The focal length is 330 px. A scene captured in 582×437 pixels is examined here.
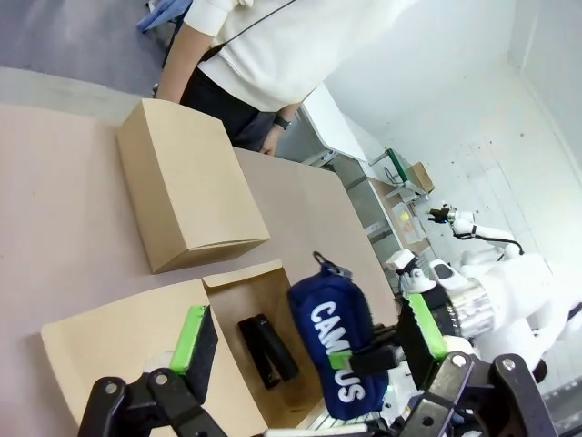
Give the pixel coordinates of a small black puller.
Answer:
(320,266)

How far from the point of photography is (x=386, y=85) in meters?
2.67

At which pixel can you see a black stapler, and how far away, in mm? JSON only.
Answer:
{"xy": [265, 348], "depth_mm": 497}

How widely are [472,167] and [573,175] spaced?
114.6 centimetres

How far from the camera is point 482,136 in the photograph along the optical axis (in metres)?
2.96

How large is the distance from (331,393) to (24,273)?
1.326ft

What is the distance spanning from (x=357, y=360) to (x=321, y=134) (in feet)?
3.87

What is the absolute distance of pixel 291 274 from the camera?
2.298ft

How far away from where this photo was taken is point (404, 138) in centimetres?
339.7

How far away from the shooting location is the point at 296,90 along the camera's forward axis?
0.80 meters

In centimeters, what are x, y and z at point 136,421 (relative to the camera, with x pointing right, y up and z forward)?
(-4.8, -6.1, 8.2)

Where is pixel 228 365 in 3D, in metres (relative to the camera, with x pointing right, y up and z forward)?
(-0.072, -0.165, 0.356)

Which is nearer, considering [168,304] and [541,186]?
[168,304]

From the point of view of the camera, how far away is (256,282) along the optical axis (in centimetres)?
57.0

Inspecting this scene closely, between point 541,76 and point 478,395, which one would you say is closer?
point 478,395

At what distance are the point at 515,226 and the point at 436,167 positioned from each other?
1040 millimetres

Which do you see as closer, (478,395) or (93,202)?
(478,395)

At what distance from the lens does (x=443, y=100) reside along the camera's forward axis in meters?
3.16

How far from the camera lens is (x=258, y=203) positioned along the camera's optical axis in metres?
0.73
